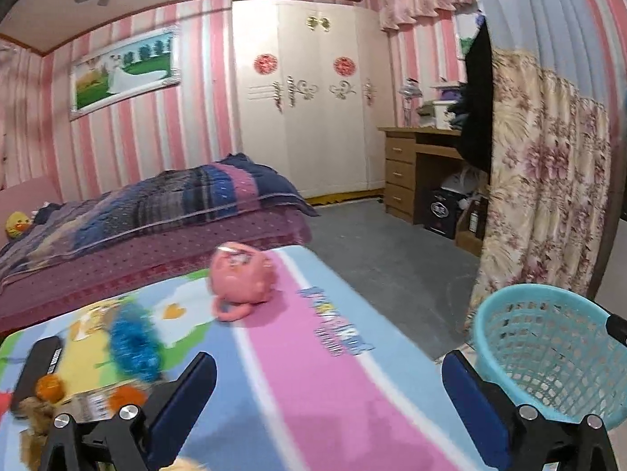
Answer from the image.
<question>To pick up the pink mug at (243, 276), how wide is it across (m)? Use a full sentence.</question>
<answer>The real width of the pink mug at (243, 276) is roughly 0.086 m.</answer>
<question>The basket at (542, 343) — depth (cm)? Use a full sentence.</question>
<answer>The depth of the basket at (542, 343) is 33.5 cm.</answer>
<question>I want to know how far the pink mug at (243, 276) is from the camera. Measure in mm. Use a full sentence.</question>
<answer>From the lens, the pink mug at (243, 276) is about 324 mm away.</answer>
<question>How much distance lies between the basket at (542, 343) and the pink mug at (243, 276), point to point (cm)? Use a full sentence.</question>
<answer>A straight line from the basket at (542, 343) to the pink mug at (243, 276) would be 45.7 cm long.</answer>
